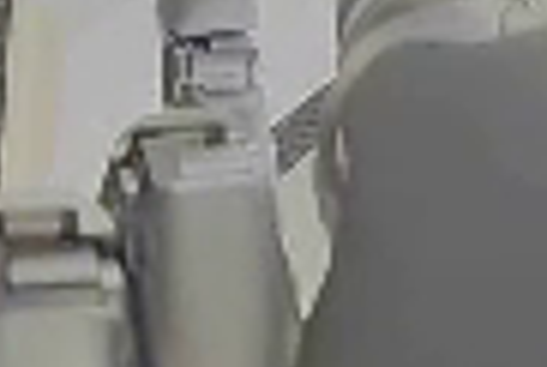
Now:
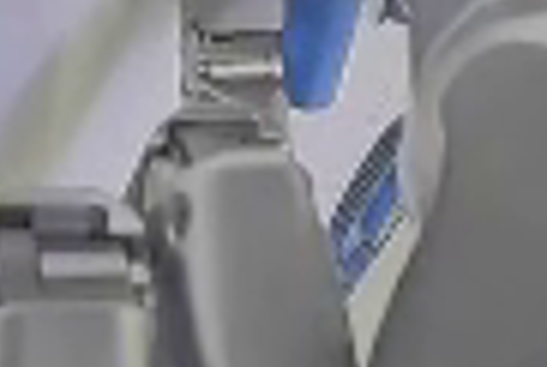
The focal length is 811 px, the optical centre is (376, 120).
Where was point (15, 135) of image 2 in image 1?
out of view
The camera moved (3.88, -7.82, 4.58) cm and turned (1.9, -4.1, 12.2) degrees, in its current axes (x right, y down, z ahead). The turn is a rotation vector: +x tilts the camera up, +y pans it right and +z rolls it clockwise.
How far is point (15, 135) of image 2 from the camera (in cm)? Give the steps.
Same point in image 1: out of view, so can't triangulate
Depth ≈ 11.6 cm
